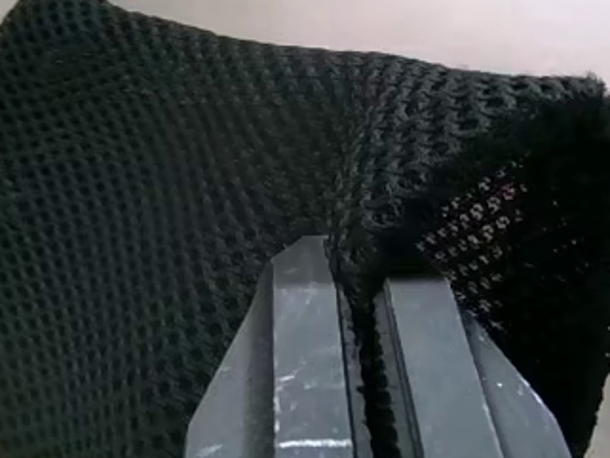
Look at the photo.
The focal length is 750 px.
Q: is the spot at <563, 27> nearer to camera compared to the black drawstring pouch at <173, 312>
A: nope
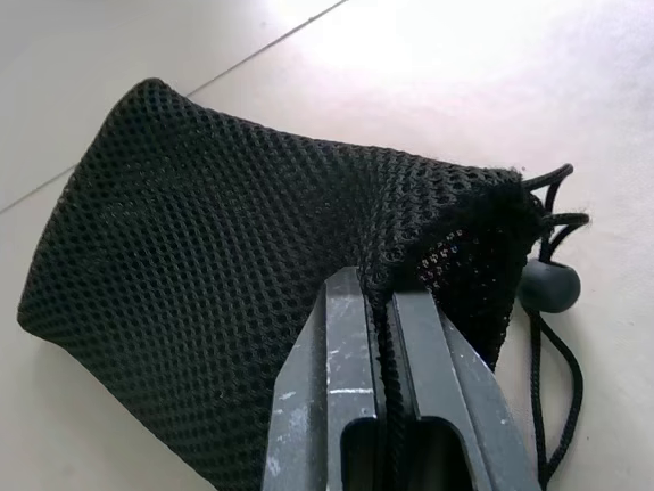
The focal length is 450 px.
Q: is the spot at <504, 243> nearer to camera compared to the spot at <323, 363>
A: nope
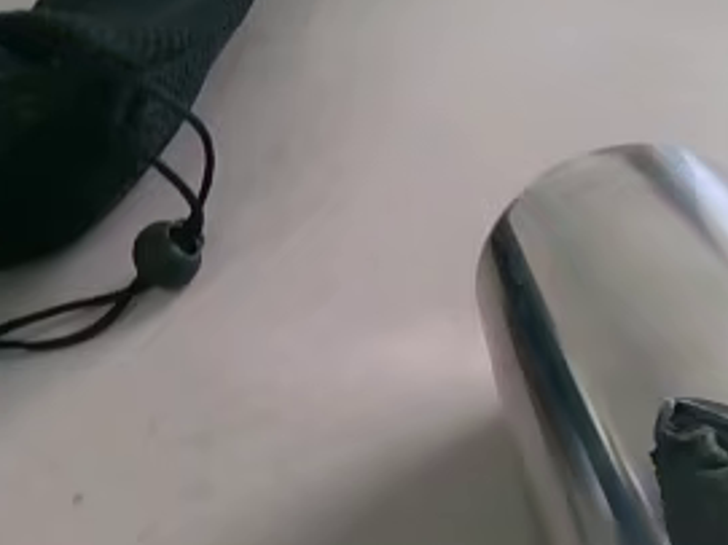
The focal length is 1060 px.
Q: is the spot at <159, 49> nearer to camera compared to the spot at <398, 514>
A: nope
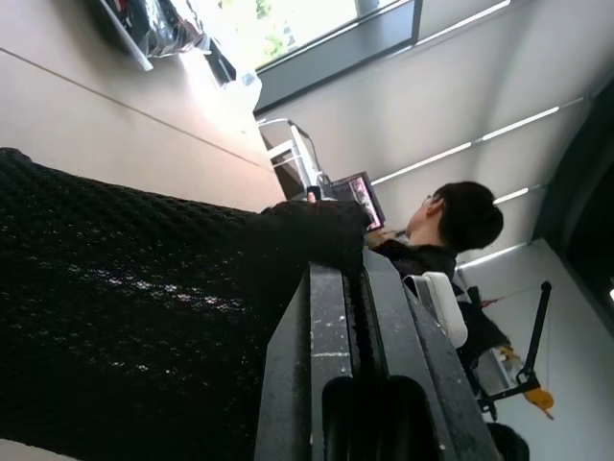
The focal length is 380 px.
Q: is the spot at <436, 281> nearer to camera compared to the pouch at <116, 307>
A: nope
